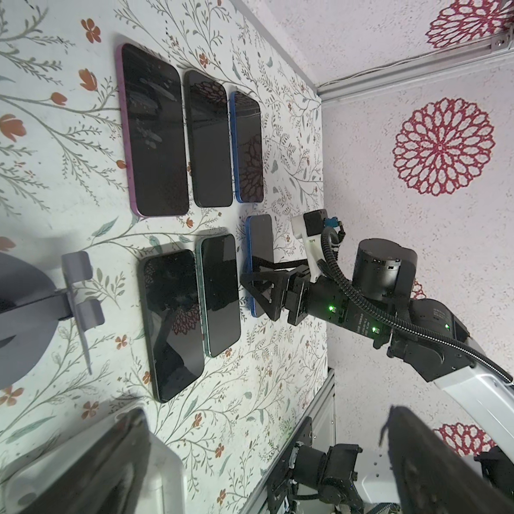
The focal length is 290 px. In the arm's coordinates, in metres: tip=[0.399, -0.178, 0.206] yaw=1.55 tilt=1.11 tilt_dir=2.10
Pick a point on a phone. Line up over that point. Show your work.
Phone: pixel (147, 76)
Going straight down, the gripper lands at: (7, 343)
Error right in the image ≈ 0.100 m
Error up in the image ≈ 0.219 m
Image right, in the arm's axes = (cos(yaw), sin(yaw)) = (cos(1.55), sin(1.55)) = (0.021, 1.000)
Image up, in the arm's axes = (-sin(yaw), cos(yaw)) = (-1.000, 0.021)
Move = error right × image right + error up × image up = 0.100 × (0.021, 1.000) + 0.219 × (-1.000, 0.021) = (-0.217, 0.105) m
Target = tip + move = (0.399, -0.178) + (-0.217, 0.105) = (0.182, -0.073) m
Distance to move = √((-0.217)² + 0.105²) = 0.241 m
Lined up already (within 0.02 m)? 0.241 ≥ 0.02, so no
